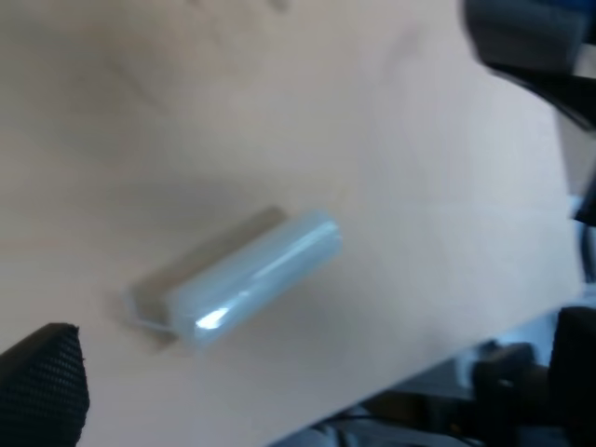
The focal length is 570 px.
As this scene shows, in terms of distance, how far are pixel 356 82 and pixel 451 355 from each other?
1.004 ft

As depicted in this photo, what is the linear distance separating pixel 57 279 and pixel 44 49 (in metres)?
0.15

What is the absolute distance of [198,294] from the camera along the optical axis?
0.40 m

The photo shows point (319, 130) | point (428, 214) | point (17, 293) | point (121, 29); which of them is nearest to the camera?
point (17, 293)

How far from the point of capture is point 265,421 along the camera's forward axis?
0.46 m

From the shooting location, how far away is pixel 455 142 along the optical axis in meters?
0.67

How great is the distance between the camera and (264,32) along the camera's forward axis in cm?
50.5

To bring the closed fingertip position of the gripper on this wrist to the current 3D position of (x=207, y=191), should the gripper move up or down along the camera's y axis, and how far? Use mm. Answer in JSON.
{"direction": "up", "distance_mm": 54}

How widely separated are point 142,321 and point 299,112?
0.771 ft

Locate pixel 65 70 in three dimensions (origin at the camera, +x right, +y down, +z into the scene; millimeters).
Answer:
(-159, -105, 388)

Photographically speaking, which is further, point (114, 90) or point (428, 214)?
point (428, 214)

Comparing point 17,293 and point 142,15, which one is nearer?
point 17,293

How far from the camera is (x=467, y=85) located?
2.285 ft

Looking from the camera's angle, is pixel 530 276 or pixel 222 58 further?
pixel 530 276

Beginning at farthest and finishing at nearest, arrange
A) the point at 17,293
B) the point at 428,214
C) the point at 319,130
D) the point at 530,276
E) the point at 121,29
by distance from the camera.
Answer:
the point at 530,276 > the point at 428,214 > the point at 319,130 > the point at 121,29 > the point at 17,293

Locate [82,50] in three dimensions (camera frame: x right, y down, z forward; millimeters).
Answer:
(-151, -121, 397)

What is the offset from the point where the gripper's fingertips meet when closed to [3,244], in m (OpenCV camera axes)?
(-0.185, -0.016, 0.230)

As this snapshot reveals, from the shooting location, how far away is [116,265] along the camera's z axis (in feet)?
1.29

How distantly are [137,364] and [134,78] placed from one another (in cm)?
20.6

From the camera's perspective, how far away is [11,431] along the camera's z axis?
9.3cm

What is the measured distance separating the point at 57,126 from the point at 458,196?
444mm

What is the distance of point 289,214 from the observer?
0.50m

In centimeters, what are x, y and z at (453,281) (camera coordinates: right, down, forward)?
(16.9, 6.3, 63.2)

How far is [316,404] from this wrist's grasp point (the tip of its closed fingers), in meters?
0.39

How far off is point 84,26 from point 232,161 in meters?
0.14

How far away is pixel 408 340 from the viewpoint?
1.886 ft

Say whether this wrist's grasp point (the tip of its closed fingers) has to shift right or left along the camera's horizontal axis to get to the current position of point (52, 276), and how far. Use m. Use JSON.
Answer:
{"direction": "left", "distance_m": 0.162}
